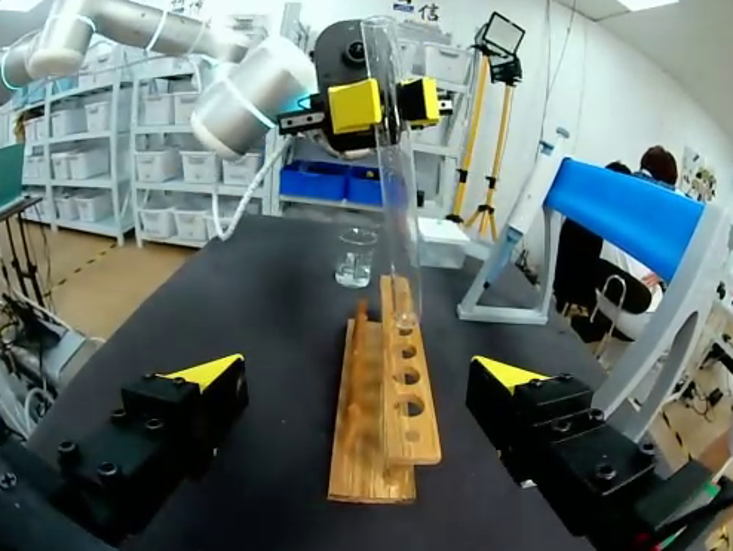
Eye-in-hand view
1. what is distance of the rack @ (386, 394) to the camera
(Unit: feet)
Approx. 0.7 ft.
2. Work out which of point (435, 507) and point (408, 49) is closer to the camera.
Point (435, 507).
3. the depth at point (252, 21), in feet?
Approx. 4.7 ft.
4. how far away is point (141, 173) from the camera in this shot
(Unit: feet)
Approx. 5.9 ft.
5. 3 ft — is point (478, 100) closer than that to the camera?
No.
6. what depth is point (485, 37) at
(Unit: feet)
Approx. 4.1 ft.
